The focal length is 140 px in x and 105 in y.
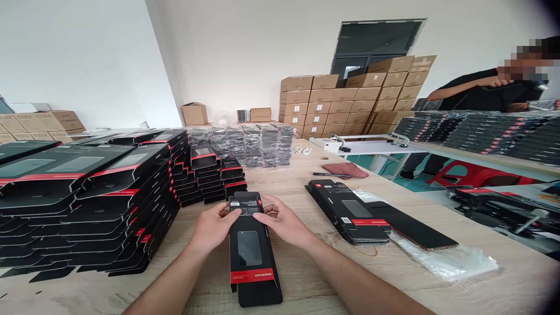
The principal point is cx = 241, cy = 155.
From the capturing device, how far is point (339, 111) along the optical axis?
2.25m

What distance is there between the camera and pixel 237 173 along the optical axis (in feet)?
1.62

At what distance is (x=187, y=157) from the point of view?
51.4cm

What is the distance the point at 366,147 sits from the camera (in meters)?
1.11

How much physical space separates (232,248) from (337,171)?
0.61 m

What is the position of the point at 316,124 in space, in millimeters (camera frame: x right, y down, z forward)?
(1268, -690, 2351)

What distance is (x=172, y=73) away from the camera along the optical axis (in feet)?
5.92

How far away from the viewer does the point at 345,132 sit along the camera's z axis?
2.54m

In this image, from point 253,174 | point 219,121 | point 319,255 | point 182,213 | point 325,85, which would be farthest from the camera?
point 325,85

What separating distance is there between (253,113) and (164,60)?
1.44m

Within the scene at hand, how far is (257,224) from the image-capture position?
31.3 cm

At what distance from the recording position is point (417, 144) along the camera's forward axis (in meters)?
1.06

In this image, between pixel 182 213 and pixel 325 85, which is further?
pixel 325 85

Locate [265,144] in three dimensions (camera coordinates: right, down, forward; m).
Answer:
(0.115, -0.065, 0.661)

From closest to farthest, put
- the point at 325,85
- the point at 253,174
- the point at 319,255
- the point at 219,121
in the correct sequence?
1. the point at 319,255
2. the point at 253,174
3. the point at 219,121
4. the point at 325,85

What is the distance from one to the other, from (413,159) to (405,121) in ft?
3.72

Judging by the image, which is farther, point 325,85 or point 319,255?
point 325,85

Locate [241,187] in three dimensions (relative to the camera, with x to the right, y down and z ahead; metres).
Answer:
(0.002, 0.153, 0.492)

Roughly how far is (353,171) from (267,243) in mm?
601

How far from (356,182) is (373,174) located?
0.460ft

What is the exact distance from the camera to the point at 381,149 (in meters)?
1.10

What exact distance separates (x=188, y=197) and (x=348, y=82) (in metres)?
3.27
